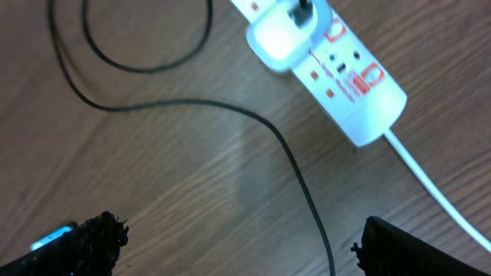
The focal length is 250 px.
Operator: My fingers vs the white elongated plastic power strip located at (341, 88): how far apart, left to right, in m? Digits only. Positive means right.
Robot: 0.090
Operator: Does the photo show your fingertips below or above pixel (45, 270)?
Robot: above
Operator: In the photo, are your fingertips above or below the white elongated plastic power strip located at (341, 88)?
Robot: below
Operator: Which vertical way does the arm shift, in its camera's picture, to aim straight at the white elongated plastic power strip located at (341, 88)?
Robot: up
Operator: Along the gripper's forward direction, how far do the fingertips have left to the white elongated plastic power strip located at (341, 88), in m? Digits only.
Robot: 0.157
